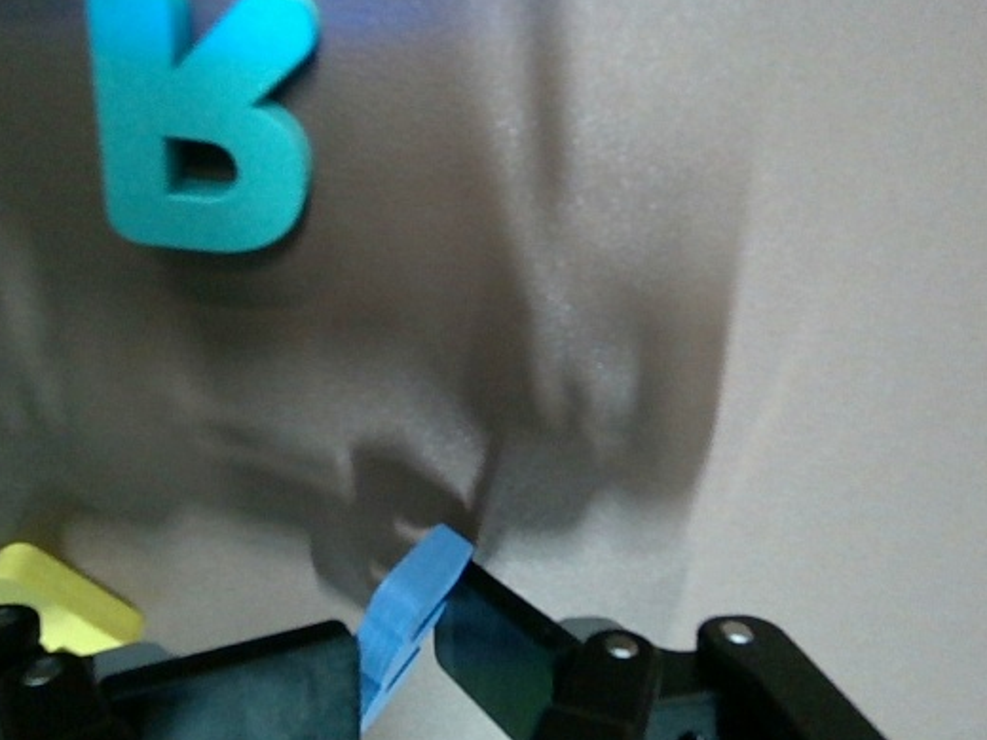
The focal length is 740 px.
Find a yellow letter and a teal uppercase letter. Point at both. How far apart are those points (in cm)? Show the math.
Yellow letter: pixel (50, 598), depth ≈ 13.2 cm
Teal uppercase letter: pixel (200, 111), depth ≈ 9.1 cm
Gap in the image plane ≈ 8.7 cm
Depth gap = 13.2 - 9.1 = 4.1 cm
Straight-line distance = sqrt(gap in the image plane^2 + depth gap^2) = sqrt(8.7^2 + 4.1^2) = 9.6 cm
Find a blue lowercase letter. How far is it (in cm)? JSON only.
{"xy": [410, 610], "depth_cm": 12.4}
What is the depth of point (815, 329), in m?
0.121
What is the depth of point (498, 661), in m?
0.111
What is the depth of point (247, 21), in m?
0.086
